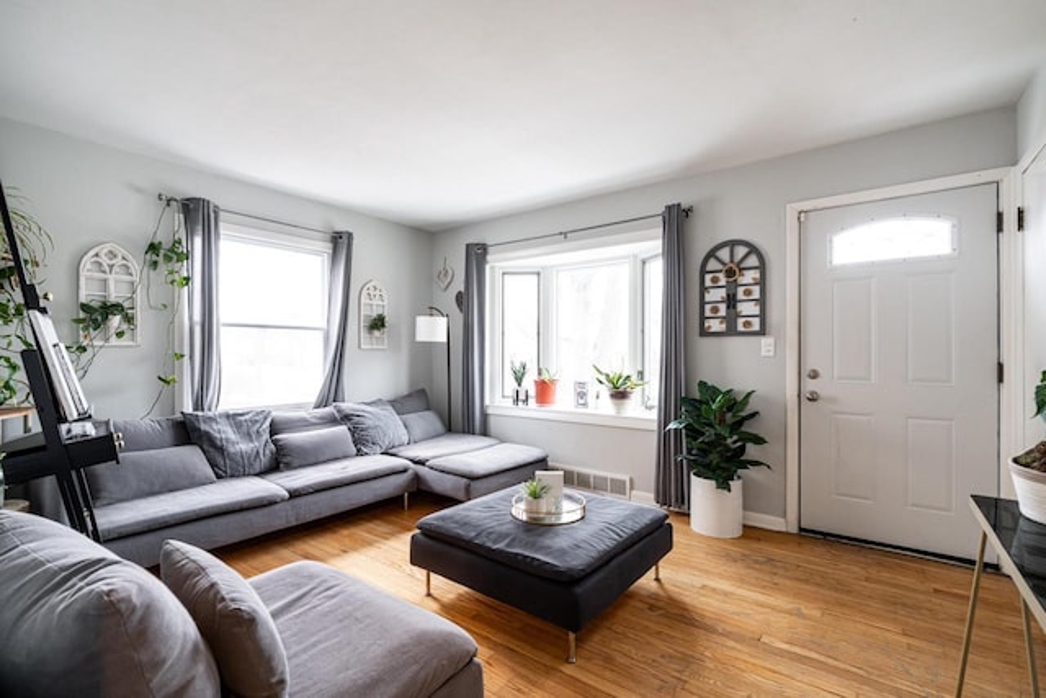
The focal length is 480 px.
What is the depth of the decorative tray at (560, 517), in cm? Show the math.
Edges: (510, 508), (585, 509)
Real span ≈ 37.9 cm
Span in pixels = √((585 − 510)² + (509 − 508)²) = 75 px
Depth = focal length × real span / span in pixels = 480 × 37.9 / 75 = 242.6 cm
